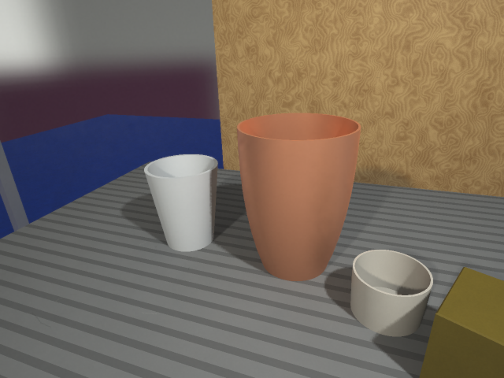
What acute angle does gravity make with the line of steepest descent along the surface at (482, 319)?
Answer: About 90°.
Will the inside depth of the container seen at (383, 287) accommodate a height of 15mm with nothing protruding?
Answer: Yes.
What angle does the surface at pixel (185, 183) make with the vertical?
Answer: About 7°.
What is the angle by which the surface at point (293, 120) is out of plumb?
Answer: About 0°.
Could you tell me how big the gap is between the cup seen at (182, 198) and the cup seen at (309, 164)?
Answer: About 31mm.
